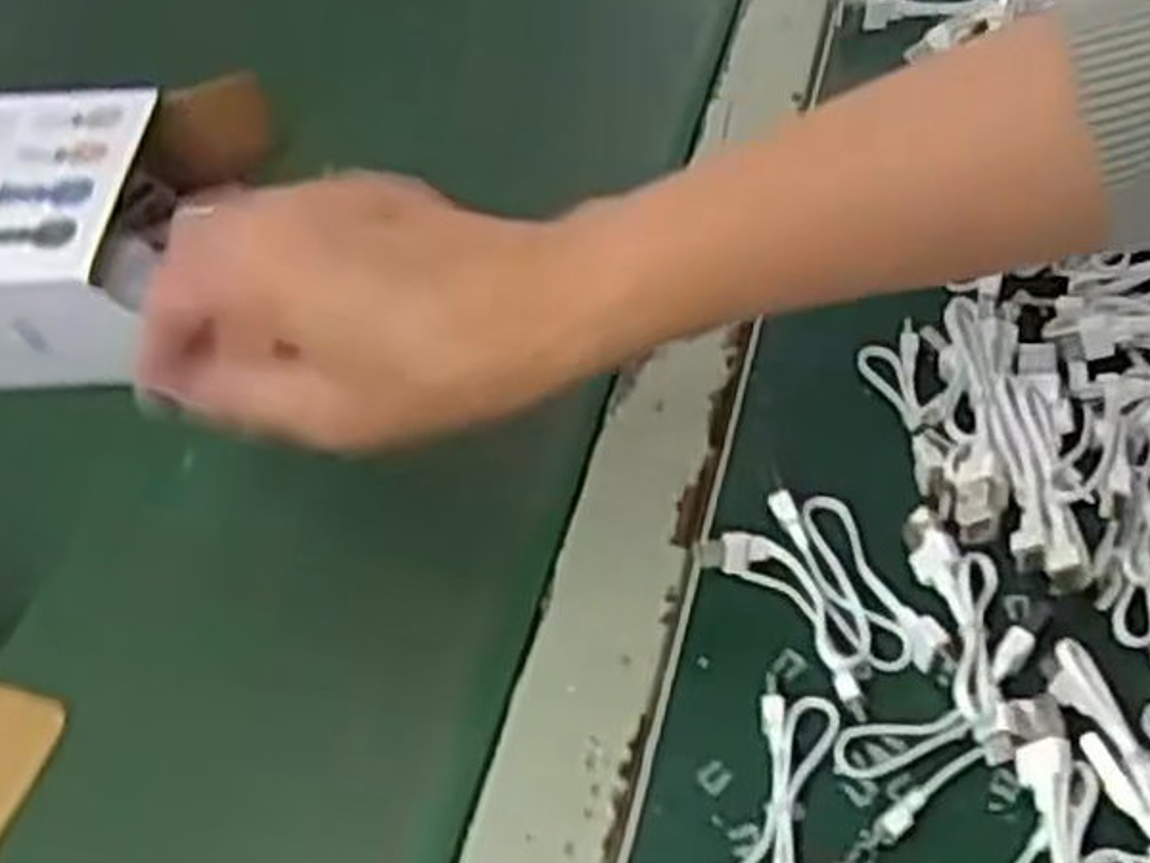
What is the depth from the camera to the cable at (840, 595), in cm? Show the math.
Opposite edges: (768, 497), (949, 671)
True size across the view: about 7.4 cm
Apparent size = sqrt((949 - 768)^2 + (671 - 497)^2) = 251 px
Focal length: about 1330 px
Distance = focal length * true size / apparent size = 1330 * 7.4 / 251 = 39.2 cm
